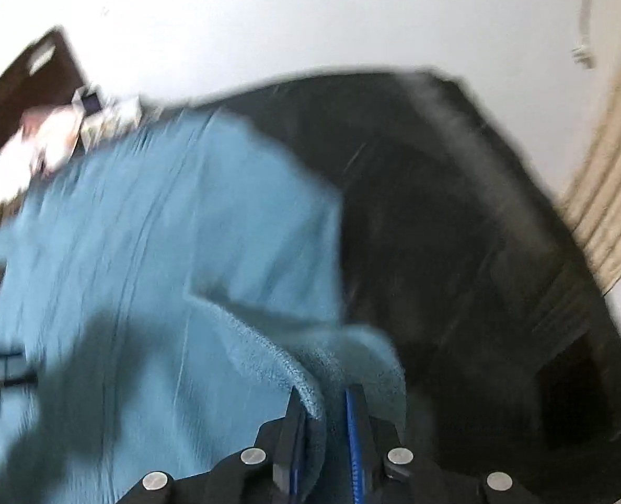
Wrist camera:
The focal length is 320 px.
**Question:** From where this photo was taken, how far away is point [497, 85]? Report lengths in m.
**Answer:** Roughly 0.821 m.

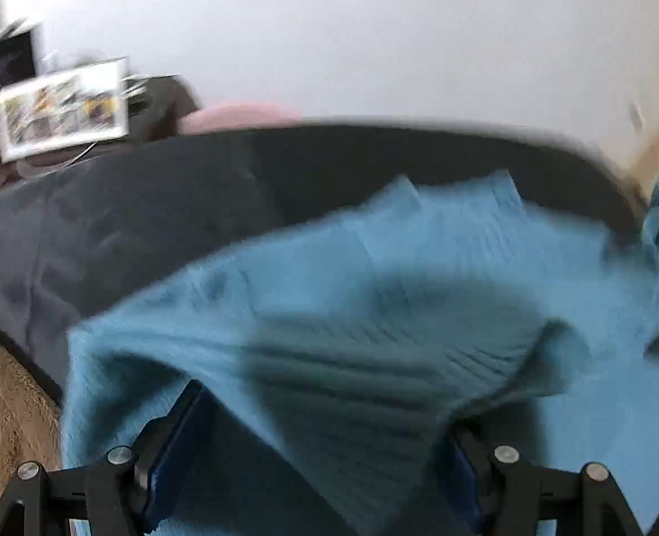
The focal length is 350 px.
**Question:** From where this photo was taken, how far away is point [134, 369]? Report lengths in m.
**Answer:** Roughly 0.117 m.

